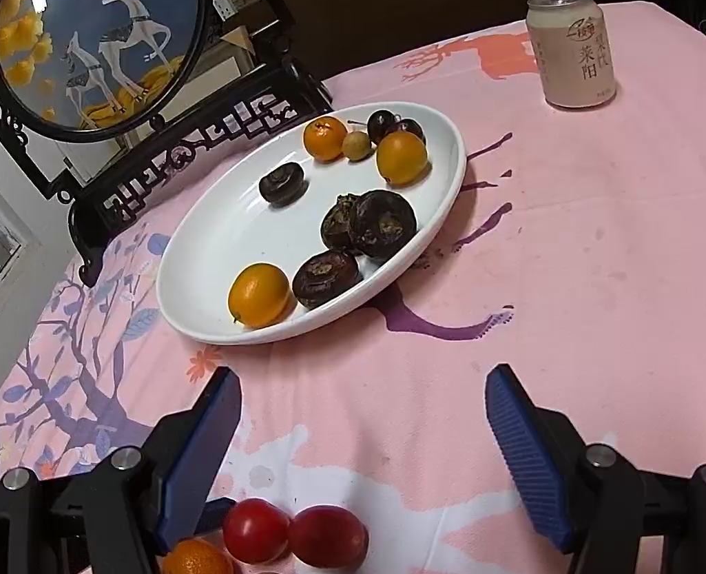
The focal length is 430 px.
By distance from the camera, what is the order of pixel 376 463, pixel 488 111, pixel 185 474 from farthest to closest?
pixel 488 111 > pixel 376 463 > pixel 185 474

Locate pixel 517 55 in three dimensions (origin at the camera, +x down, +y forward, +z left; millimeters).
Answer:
(-247, 381, -176)

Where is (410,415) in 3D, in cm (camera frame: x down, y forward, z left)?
(6.0, 18.9, -2.6)

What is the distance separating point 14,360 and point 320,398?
130.3 centimetres

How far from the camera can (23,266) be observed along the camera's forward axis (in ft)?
3.491

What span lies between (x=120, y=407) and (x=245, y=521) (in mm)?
186

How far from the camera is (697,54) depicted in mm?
249

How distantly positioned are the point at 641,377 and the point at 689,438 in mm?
36

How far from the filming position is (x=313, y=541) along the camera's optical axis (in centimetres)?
14.5

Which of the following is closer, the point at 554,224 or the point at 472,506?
the point at 472,506

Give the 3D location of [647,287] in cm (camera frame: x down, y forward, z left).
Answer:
(0.2, 16.8, -14.0)

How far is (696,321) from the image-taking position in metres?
0.144

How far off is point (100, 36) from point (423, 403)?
1.628ft

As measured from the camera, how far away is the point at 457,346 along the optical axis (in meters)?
0.202

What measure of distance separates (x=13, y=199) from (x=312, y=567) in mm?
1440

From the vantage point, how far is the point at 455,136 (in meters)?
0.266

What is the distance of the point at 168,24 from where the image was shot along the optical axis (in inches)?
14.76

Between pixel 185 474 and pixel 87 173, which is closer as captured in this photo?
pixel 185 474

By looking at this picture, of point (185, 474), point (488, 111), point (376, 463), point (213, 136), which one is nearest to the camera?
point (185, 474)

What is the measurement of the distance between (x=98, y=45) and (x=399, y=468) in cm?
51.0

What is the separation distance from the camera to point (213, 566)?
0.506 feet

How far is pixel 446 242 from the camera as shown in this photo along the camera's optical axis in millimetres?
250

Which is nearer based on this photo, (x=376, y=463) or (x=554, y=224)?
(x=376, y=463)
